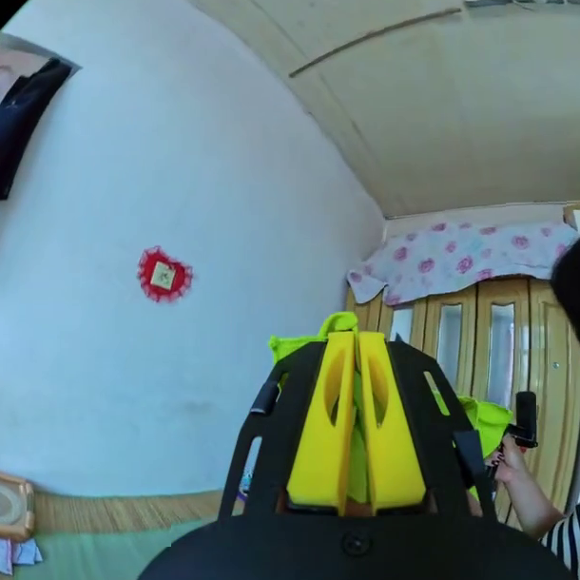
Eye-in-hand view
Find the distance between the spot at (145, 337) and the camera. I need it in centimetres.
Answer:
Around 111.1cm.
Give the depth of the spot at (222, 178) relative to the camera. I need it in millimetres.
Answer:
Somewhere near 1466mm.
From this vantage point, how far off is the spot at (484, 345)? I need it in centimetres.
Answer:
148.9cm, roughly.
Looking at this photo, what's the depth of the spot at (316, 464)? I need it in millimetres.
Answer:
61mm.
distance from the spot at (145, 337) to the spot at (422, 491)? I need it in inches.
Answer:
They're about 49.8in apart.
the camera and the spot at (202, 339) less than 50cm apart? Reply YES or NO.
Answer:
NO
